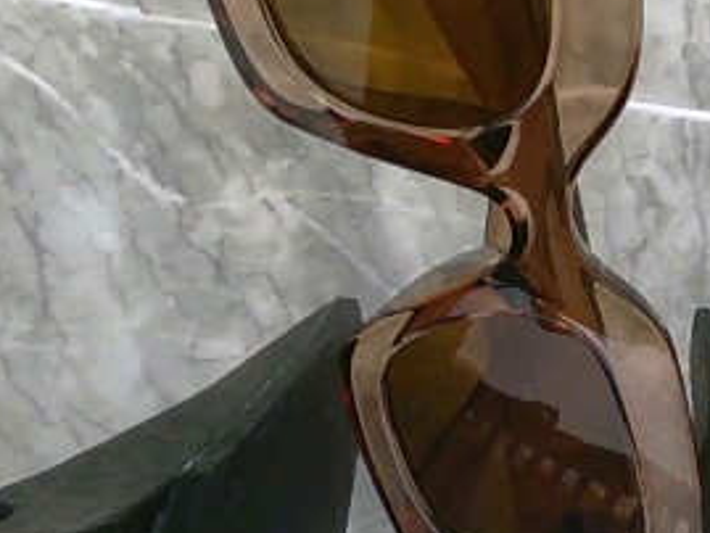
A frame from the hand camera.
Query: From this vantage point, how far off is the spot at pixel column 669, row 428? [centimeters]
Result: About 12.4 centimeters
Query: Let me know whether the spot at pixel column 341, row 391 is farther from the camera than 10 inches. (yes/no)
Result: No
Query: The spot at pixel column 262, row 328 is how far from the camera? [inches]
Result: About 9.8 inches
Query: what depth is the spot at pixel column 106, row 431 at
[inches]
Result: About 9.9 inches
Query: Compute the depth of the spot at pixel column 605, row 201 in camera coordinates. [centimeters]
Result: About 25.2 centimeters
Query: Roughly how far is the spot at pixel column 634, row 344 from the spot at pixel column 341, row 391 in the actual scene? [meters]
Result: About 0.036 meters
